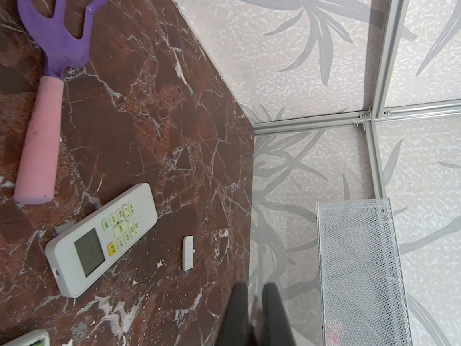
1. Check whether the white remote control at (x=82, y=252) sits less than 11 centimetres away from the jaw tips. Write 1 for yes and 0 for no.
0
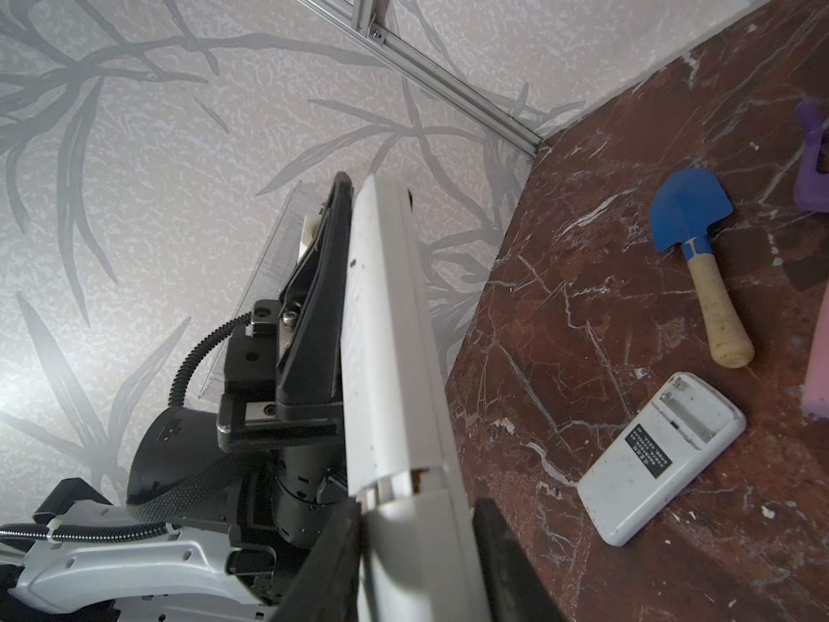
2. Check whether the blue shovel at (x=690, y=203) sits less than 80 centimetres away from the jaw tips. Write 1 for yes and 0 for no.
1
